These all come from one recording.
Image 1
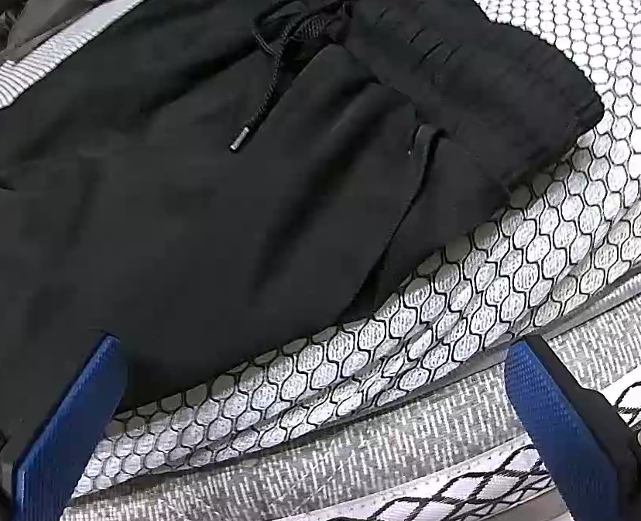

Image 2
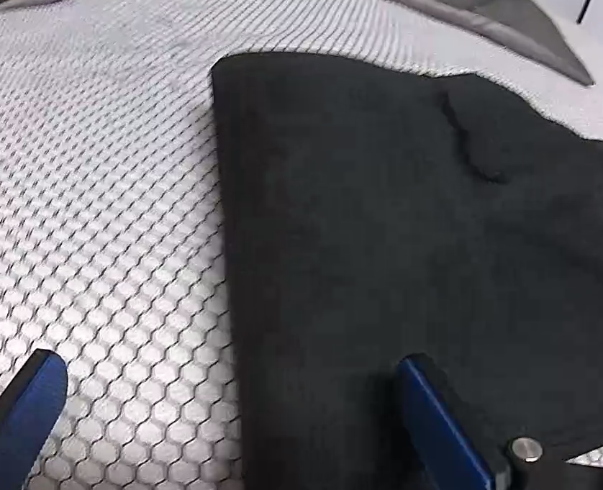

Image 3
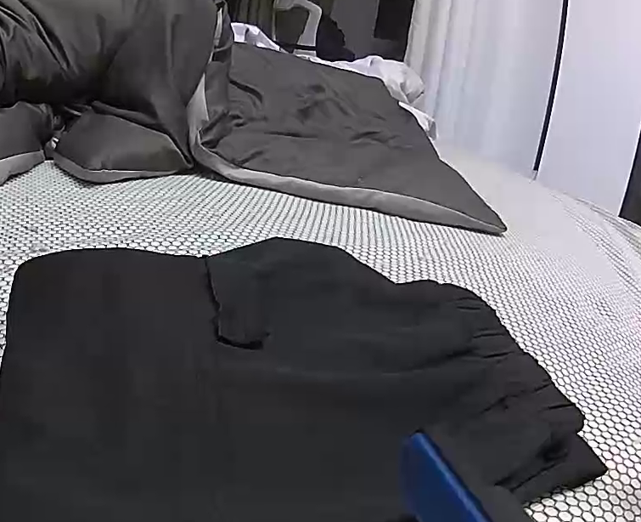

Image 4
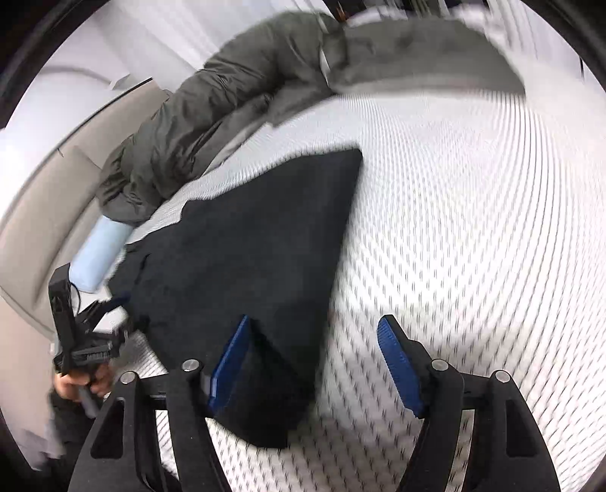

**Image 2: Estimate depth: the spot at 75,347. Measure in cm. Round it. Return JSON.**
{"estimate_cm": 16}

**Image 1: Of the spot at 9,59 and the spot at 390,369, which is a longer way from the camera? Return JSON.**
{"estimate": "spot at 9,59"}

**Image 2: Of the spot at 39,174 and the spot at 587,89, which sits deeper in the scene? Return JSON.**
{"estimate": "spot at 587,89"}

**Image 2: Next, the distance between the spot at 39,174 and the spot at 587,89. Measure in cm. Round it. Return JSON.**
{"estimate_cm": 77}

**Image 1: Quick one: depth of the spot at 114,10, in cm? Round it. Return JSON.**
{"estimate_cm": 61}

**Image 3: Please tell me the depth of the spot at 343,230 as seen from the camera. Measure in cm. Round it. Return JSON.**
{"estimate_cm": 70}

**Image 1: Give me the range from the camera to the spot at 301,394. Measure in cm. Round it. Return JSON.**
{"estimate_cm": 17}

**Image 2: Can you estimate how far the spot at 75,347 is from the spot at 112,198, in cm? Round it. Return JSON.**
{"estimate_cm": 9}

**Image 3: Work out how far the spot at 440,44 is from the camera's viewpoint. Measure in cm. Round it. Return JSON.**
{"estimate_cm": 251}

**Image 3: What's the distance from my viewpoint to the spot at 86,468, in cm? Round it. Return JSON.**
{"estimate_cm": 22}

